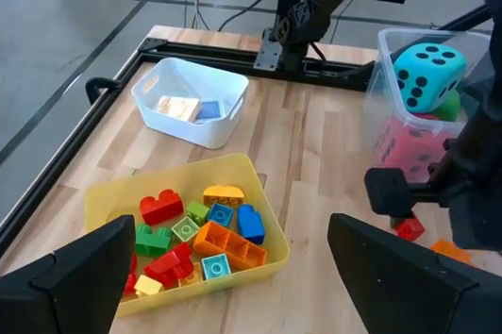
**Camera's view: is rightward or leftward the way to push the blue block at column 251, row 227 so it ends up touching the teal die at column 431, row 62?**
Rightward.

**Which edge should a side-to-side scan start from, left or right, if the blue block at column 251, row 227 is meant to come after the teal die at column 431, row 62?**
Right.

